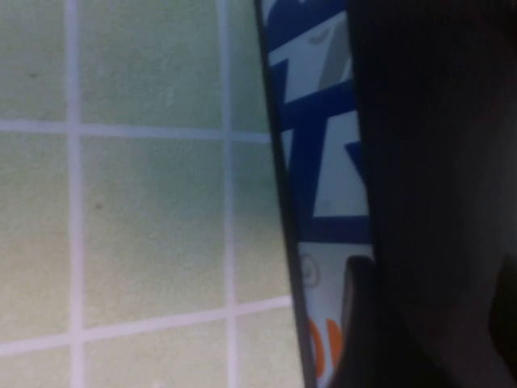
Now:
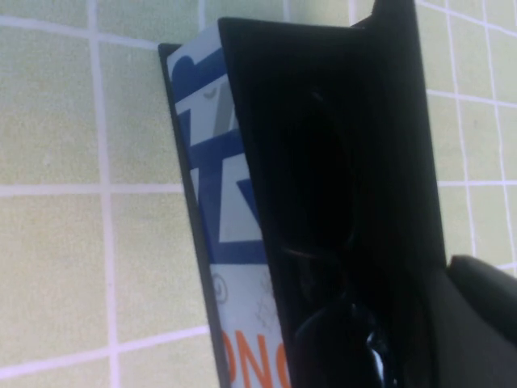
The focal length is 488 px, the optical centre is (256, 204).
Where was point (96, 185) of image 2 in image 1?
[218, 131]
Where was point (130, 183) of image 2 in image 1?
[251, 132]
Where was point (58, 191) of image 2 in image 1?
[180, 135]
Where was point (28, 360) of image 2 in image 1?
[147, 317]
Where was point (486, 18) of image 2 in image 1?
out of view
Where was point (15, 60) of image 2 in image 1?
out of view
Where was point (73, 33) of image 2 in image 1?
out of view
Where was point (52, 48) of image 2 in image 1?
out of view
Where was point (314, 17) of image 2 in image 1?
out of view
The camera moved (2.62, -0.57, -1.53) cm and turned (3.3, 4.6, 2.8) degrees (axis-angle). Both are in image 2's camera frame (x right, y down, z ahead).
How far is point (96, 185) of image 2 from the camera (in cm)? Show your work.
Match in image 1: (218, 131)
Lens distortion: small
Without the rotation = (218, 131) rotated by (-3.3, -4.6, -2.8) degrees = (176, 162)
Shift in x = 176 - 96 = 80 px
Pixels from centre = 176 - 256 = -80 px
Depth = (focal length · move right - pixels from centre · move ahead) / shift = (488 · 2.62 - (-80) · (-1.53)) / 80 = (1278.56 - 122.4) / 80 = 1156.16 / 80 = 14.5 cm
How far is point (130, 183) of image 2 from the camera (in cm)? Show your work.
Match in image 1: (251, 132)
Lens distortion: small
Without the rotation = (251, 132) rotated by (-3.3, -4.6, -2.8) degrees = (209, 162)
Shift in x = 209 - 130 = 79 px
Pixels from centre = 209 - 256 = -47 px
Depth = (focal length · move right - pixels from centre · move ahead) / shift = (488 · 2.62 - (-47) · (-1.53)) / 79 = (1278.56 - 71.91) / 79 = 1206.65 / 79 = 15.3 cm
